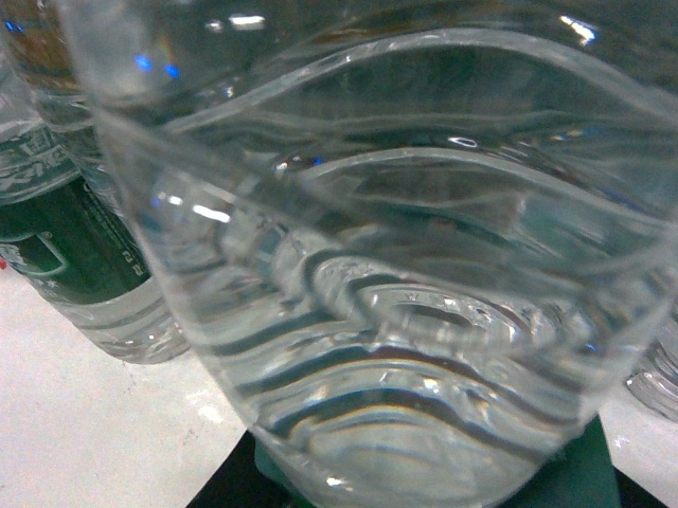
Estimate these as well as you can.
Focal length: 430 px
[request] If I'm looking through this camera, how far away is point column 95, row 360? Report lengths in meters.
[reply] 0.228 m
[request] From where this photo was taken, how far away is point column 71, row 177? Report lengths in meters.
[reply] 0.135 m
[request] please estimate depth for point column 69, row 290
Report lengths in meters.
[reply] 0.162 m
